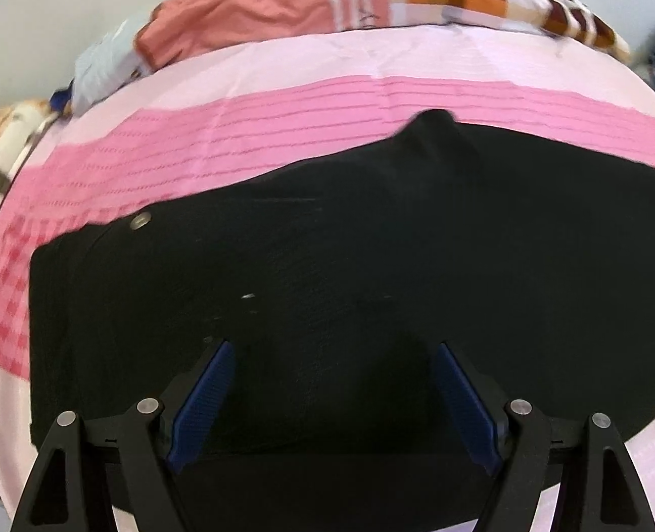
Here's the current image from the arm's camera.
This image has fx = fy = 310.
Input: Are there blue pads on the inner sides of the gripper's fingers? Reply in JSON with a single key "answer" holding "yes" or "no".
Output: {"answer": "yes"}
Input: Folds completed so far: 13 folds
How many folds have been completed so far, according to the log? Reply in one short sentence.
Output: So far, 13 folds have been completed.
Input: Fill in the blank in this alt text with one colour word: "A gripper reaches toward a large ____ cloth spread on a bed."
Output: Black
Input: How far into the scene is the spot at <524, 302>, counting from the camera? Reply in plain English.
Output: The picture puts the spot at <524, 302> at a depth of 13.6 centimetres.
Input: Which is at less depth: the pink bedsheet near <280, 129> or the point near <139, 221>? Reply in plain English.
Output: Of the pink bedsheet near <280, 129> and the point near <139, 221>, nearest the camera position is the point near <139, 221>.
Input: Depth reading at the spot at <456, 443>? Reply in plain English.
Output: The distance from the camera to the spot at <456, 443> is 11.2 centimetres.
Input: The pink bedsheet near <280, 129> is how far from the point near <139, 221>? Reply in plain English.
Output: Taking depth into account, the point near <139, 221> and the pink bedsheet near <280, 129> are 14.1 centimetres apart.
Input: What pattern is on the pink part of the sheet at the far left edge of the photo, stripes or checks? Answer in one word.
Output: Checks
